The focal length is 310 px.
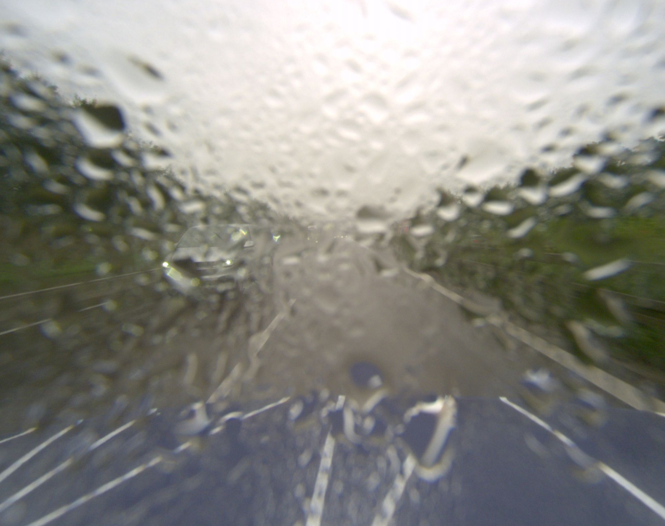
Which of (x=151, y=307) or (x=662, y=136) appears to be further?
(x=662, y=136)

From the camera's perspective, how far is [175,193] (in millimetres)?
35246

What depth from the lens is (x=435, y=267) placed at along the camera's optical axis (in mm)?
12069

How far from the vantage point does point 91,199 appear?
2729cm

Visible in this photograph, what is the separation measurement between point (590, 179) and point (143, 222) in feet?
168

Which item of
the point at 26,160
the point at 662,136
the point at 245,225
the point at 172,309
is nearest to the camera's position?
the point at 172,309

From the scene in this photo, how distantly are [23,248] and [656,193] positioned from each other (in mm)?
49018

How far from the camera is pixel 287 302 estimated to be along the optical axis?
7828 millimetres

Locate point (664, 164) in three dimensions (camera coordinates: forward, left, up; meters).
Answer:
(28.20, -31.62, 9.40)

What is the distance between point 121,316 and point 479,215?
7272cm

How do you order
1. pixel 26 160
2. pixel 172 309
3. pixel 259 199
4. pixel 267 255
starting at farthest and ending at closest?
pixel 259 199 > pixel 26 160 > pixel 267 255 > pixel 172 309

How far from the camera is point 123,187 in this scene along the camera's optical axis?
26.2 m

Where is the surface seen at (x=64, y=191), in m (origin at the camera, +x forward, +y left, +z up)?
(22.89, 19.21, 5.18)

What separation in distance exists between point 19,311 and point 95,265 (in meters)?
13.0

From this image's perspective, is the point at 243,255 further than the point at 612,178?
No

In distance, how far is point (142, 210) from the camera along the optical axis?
3196 cm

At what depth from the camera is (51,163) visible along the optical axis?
67.8ft

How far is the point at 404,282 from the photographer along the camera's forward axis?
35.0 ft

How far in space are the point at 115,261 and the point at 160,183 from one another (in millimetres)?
13462

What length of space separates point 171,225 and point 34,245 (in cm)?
1751

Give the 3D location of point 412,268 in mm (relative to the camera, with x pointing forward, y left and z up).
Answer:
(14113, -3657, -182)

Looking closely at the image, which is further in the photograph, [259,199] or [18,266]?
[259,199]

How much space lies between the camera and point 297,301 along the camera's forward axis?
7608 mm
